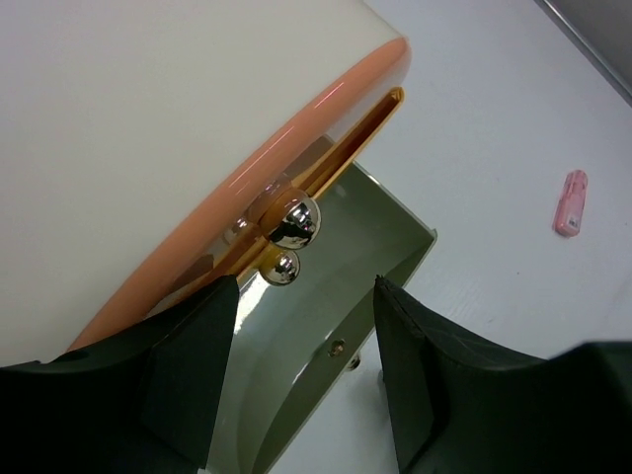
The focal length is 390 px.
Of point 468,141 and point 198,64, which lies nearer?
point 198,64

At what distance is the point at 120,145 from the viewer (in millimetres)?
100

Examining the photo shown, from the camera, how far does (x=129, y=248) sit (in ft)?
0.320

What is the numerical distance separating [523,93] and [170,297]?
1.663 feet

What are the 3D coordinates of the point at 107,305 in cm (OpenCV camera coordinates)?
(-5.1, 1.6, 9.3)

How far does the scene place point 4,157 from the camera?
0.096 m

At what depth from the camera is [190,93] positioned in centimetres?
10.4

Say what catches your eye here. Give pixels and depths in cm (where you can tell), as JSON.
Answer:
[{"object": "pulled-out green drawer", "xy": [380, 248]}, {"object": "peach drawer", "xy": [198, 211], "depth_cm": 9.7}]

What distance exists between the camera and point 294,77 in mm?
110

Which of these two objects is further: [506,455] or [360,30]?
[360,30]

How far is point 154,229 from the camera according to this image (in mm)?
98

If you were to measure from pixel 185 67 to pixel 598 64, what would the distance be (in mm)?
621

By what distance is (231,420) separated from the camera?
31.4 cm

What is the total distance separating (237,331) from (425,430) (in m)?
0.272

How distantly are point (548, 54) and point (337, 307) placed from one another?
17.10 inches

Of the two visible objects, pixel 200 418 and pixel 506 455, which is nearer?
pixel 506 455

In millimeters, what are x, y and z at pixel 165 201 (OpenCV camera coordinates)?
(-40, -9, 99)

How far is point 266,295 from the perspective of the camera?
34.2 centimetres
